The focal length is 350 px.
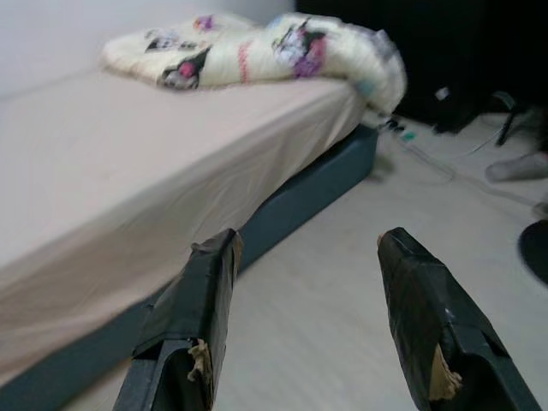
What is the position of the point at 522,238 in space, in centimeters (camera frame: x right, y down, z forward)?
(76.6, 11.8, 107.2)

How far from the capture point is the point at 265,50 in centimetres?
102.5

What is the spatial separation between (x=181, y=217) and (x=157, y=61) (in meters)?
0.602

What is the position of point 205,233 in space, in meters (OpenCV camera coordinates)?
(-0.168, 0.079, 0.842)

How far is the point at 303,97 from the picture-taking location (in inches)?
38.33

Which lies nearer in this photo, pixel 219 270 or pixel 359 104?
pixel 219 270

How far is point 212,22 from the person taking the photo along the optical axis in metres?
1.406

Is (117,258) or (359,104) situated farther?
(359,104)

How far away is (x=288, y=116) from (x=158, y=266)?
1.615ft

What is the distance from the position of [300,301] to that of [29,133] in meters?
0.847

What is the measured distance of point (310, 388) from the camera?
0.810 m

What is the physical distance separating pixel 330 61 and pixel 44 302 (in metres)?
0.915

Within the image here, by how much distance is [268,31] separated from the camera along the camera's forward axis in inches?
44.18

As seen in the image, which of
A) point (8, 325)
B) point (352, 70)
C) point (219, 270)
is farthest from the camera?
point (352, 70)

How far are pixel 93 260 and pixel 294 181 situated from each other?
1.886 ft

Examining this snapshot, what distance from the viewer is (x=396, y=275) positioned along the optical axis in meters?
0.089

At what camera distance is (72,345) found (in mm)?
705

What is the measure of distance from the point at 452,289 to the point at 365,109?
3.787 ft

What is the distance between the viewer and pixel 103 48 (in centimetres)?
121.3

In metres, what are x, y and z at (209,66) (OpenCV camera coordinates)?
(-0.192, -0.392, 1.015)

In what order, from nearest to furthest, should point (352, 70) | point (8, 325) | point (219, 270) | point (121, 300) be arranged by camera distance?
point (219, 270) < point (8, 325) < point (121, 300) < point (352, 70)

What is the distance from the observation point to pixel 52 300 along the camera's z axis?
0.646 metres

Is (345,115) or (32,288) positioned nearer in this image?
(32,288)
